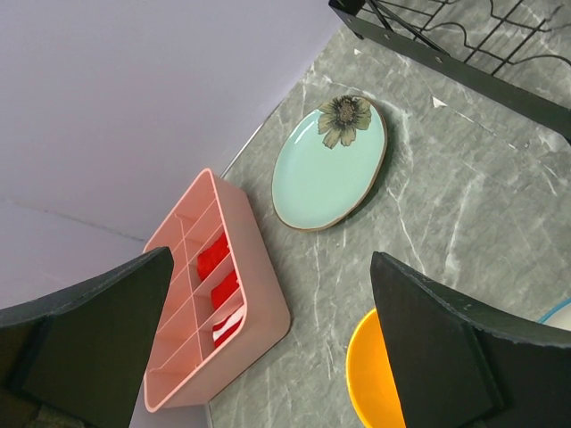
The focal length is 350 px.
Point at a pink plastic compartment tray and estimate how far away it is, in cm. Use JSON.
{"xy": [197, 369], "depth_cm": 41.5}
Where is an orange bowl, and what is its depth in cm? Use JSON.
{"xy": [371, 387], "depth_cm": 29.5}
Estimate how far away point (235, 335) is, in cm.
38.6
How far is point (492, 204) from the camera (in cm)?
31.6
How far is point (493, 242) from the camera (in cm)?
30.5
